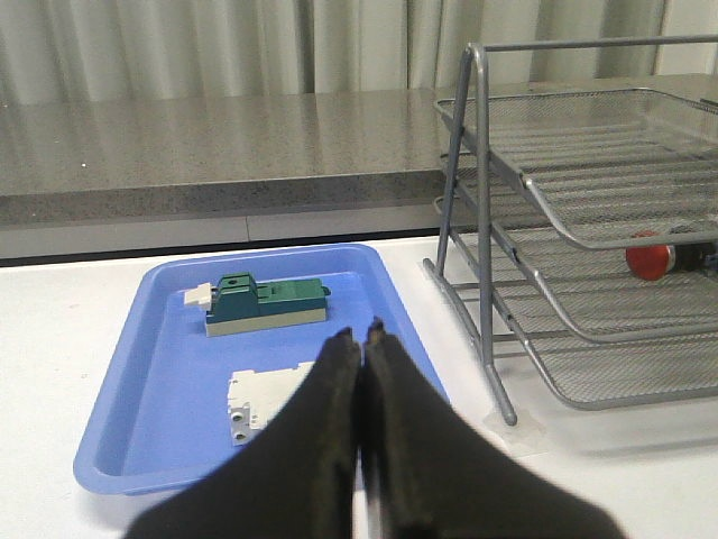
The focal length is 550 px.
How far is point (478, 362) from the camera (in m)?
0.498
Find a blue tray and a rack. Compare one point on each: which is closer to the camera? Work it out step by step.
Blue tray: at (155, 437), depth ≈ 42.1 cm
Rack: at (579, 171), depth ≈ 47.9 cm
Compare the depths: 42.1 < 47.9
Answer: blue tray
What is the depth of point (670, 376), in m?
0.451
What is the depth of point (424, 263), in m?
0.665
